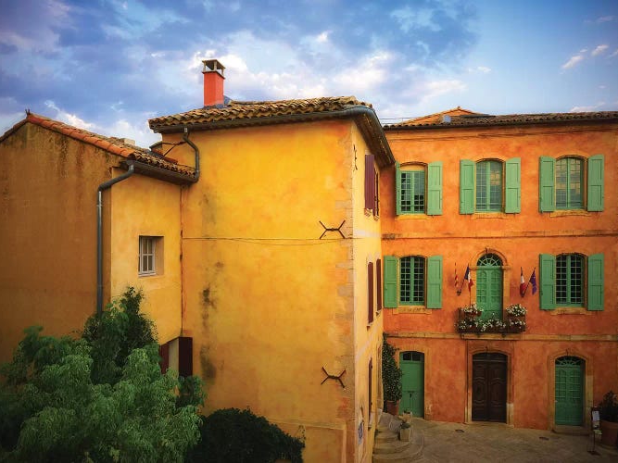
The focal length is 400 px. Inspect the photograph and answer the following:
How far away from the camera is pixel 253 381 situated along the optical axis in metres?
9.35

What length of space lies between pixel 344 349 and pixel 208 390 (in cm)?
359

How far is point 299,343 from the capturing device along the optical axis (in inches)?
357

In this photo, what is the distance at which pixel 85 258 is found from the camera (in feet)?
24.8

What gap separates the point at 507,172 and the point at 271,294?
1027 cm

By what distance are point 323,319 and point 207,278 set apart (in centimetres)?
307

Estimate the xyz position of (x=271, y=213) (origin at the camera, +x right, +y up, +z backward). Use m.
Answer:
(-0.90, 0.43, -9.32)

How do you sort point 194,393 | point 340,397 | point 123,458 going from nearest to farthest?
point 123,458, point 194,393, point 340,397

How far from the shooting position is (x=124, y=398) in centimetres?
482

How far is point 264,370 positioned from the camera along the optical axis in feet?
30.4

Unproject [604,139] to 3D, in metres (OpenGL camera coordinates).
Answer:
(10.43, 3.26, -14.29)

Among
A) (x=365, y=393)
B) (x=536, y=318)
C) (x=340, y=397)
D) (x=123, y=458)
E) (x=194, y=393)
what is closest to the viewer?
(x=123, y=458)

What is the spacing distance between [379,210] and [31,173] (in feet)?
36.5

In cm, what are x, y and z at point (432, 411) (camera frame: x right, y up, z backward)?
(457, -670, -1485)

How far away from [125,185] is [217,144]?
267cm

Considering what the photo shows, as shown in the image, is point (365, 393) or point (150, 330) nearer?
point (150, 330)

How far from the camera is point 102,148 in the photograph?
749 centimetres

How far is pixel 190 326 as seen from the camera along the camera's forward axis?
9798 mm

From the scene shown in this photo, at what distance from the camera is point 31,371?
295 inches

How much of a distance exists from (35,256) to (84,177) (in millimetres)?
1994

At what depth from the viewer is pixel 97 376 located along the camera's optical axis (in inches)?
260

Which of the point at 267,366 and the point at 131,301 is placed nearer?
the point at 131,301
